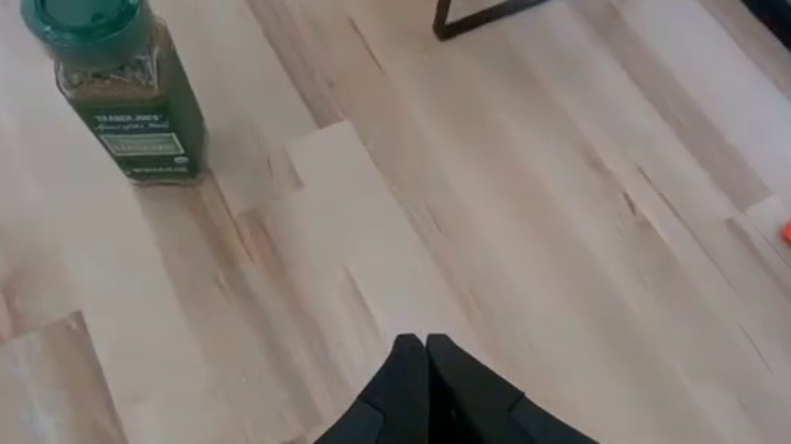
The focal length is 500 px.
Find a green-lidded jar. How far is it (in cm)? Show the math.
Location: (120, 76)
Edges: (75, 107), (177, 56)
Size in pixels = √((177 - 75)² + (107 - 56)²) = 114 px
True size ≈ 4.9 cm
Depth = focal length × true size / size in pixels = 500 × 4.9 / 114 = 21.5 cm
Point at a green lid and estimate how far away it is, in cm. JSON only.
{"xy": [90, 29], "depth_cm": 18.8}
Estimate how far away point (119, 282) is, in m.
0.263
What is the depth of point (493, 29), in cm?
34.1
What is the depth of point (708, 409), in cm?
26.2
